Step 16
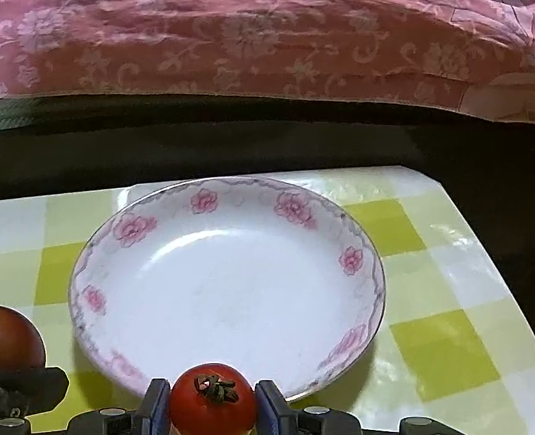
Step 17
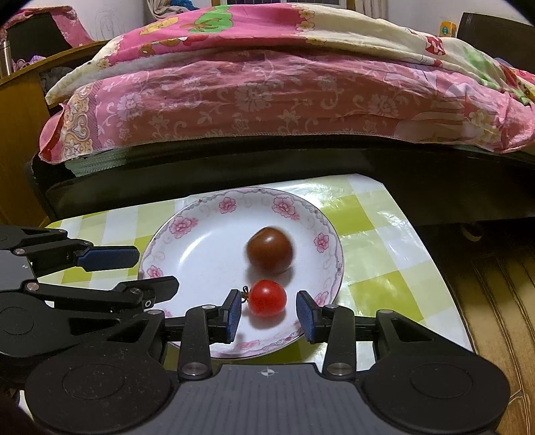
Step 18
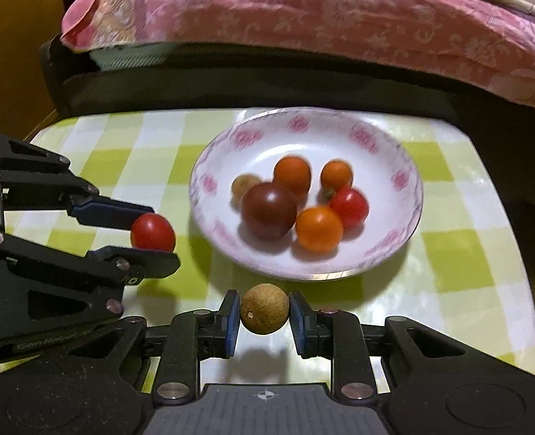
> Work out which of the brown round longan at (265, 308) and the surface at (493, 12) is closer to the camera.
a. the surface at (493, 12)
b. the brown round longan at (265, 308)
b
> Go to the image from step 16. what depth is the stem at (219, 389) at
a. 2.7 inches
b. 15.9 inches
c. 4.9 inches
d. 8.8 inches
c
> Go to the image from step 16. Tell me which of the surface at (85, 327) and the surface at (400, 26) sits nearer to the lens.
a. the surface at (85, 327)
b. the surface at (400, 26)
a
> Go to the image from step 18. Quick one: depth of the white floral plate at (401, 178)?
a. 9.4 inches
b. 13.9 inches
a
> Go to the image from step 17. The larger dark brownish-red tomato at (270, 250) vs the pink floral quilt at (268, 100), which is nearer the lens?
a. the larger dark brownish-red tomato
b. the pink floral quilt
a
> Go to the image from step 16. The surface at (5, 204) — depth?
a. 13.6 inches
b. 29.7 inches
a
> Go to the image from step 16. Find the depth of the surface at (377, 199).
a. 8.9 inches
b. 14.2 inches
b
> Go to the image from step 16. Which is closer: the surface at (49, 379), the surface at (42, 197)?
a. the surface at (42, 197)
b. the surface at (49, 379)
b
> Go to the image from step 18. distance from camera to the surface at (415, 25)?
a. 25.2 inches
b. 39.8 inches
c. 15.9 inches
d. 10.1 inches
d
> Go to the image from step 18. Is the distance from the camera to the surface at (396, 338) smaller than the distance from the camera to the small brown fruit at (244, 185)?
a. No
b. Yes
b
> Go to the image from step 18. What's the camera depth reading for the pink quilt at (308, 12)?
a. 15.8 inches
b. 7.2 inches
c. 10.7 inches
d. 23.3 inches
c
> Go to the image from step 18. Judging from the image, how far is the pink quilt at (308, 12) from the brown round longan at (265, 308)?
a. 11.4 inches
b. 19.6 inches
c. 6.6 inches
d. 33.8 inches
a
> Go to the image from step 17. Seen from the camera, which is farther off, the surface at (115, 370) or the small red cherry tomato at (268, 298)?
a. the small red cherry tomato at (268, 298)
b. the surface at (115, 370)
a
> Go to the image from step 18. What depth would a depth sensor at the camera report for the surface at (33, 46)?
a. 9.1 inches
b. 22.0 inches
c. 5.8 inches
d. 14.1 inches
b
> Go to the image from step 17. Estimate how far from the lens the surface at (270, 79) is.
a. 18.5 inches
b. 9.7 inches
b
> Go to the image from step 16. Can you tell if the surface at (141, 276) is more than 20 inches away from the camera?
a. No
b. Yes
a
